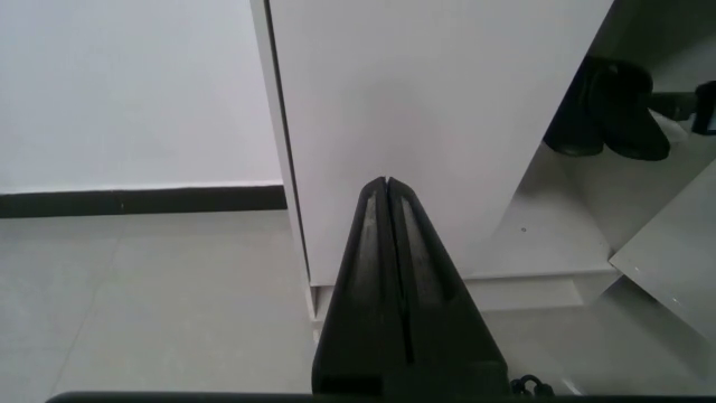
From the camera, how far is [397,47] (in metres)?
0.187

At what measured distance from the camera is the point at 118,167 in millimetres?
462

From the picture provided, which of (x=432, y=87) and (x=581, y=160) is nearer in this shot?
(x=432, y=87)

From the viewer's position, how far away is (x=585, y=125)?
0.296 metres

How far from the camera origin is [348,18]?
175 mm

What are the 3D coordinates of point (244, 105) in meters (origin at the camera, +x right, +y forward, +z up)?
(-0.125, 0.409, 0.112)

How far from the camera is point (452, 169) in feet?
0.836

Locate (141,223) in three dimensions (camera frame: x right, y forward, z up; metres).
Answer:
(-0.303, 0.513, -0.025)

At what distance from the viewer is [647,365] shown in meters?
0.434

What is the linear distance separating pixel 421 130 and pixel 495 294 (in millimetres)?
324

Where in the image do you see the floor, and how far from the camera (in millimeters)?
(147,302), 449 millimeters

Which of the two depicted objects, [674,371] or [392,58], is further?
[674,371]

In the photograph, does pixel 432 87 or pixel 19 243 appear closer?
pixel 432 87

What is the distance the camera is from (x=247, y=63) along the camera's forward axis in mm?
375

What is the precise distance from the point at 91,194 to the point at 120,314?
0.167 meters

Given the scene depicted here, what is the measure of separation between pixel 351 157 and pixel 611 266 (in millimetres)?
336

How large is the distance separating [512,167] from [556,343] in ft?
1.002

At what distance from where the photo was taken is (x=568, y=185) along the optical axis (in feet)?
1.490
